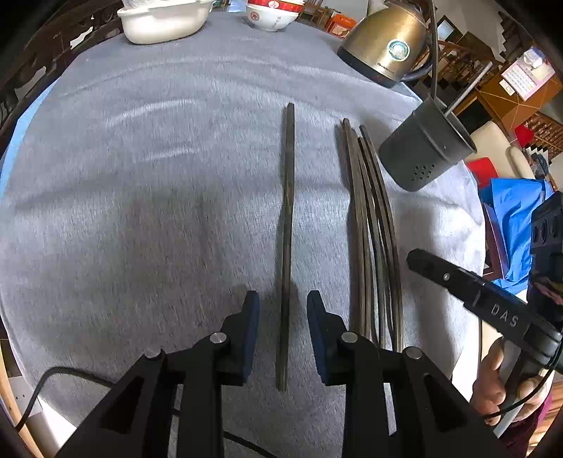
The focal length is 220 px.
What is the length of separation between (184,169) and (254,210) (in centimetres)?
6.3

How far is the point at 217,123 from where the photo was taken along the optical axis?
0.167m

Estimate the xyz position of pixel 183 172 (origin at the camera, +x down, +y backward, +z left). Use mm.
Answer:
(-51, -143, 72)

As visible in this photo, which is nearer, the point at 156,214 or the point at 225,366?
the point at 225,366

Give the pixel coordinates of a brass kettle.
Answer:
[387,46]

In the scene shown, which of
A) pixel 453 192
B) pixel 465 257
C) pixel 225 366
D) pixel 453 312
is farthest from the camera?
pixel 453 192

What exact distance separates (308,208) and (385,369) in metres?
0.126

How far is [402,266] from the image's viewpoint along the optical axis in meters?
0.180

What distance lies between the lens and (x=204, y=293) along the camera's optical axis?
123 mm

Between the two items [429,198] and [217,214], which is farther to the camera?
[429,198]

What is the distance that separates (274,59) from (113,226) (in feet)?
1.017

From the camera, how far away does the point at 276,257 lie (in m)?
0.144

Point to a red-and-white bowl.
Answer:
(269,13)

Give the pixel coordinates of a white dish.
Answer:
(162, 17)

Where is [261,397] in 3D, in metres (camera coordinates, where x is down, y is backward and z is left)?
(0.097, -0.109, 0.012)

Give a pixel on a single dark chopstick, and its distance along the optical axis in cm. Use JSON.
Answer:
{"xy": [288, 225], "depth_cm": 15.5}

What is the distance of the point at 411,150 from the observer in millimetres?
179

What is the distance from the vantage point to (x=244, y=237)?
0.142 m

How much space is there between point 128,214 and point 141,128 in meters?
0.086

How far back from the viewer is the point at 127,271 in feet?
0.360

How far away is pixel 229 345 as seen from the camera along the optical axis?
0.248 ft
